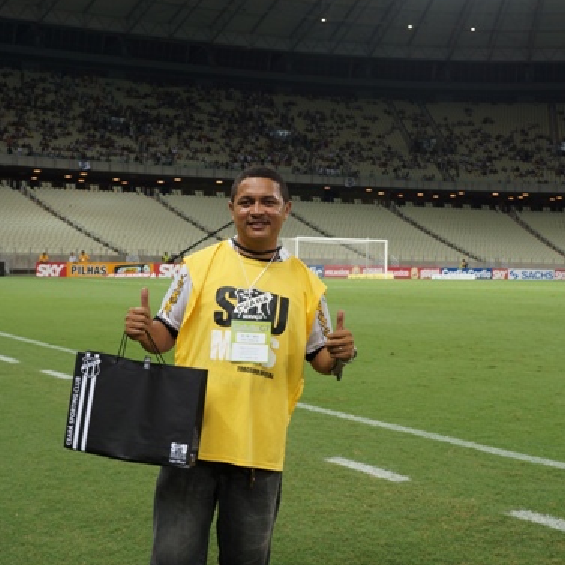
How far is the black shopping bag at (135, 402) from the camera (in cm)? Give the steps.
Opposite edges: (69, 399), (202, 419)
Real size ≈ 39.9 cm
Size in pixels = √((202 - 69)² + (419 - 399)²) = 134 px
Focal length ≈ 900 px
Distance = focal length × real size / size in pixels = 900 × 39.9 / 134 = 268.0 cm
